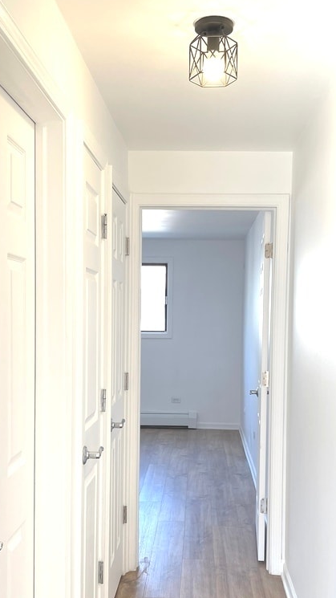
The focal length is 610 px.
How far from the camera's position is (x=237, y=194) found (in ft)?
10.8

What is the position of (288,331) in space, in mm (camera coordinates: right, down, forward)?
(643, 173, 3252)

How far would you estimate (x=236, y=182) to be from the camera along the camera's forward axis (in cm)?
330

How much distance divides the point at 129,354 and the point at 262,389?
0.77 meters

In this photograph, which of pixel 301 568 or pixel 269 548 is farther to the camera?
pixel 269 548

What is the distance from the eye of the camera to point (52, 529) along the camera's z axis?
186cm

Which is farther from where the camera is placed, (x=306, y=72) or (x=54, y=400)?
(x=306, y=72)

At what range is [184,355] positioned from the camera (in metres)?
7.67

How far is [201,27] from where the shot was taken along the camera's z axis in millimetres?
1887

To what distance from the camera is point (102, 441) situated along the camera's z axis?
2.54 meters

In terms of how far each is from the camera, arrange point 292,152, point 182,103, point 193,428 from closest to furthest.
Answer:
point 182,103
point 292,152
point 193,428

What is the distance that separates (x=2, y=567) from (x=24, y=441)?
1.18ft

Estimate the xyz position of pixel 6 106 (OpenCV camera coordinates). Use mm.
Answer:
(-417, -495, 1636)

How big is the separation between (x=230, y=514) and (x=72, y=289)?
294cm

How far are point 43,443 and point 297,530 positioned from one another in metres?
1.50

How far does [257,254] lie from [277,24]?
3501 mm

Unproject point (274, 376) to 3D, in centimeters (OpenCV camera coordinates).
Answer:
(58, 42, 330)

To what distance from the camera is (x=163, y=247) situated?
772 centimetres

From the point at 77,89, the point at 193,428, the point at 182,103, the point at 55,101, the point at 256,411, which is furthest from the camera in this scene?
the point at 193,428

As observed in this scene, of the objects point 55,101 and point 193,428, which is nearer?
point 55,101

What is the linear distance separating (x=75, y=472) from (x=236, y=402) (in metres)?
5.75

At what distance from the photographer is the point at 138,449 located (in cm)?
337

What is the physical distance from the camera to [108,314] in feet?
8.60
